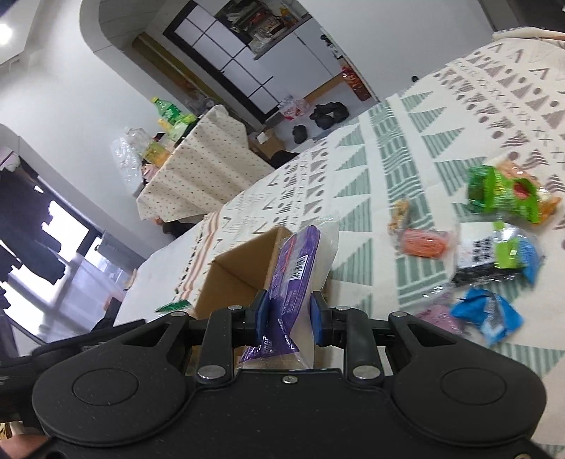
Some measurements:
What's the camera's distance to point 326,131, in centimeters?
180.6 cm.

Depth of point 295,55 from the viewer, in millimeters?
2194 mm.

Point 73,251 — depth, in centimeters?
215.5 cm.

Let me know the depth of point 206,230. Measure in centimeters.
83.3 cm.

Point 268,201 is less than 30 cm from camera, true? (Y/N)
N.

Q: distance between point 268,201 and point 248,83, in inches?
115.6 in.

